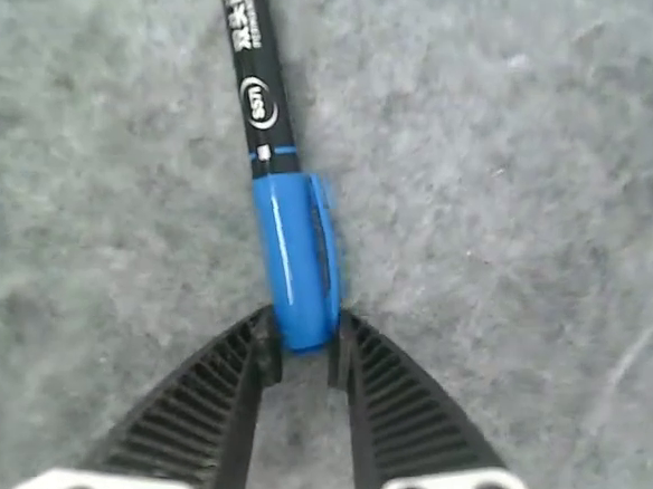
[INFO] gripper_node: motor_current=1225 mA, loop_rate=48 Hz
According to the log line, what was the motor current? The motor current was 1225 mA.
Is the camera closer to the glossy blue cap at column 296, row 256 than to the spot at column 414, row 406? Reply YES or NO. NO
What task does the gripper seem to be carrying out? It seems to be grasping a capped pen or marker by its end, either to pick it up or to set it down.
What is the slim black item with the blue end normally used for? It is normally used for writing or marking.
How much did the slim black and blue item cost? The photo can't tell us what it cost.
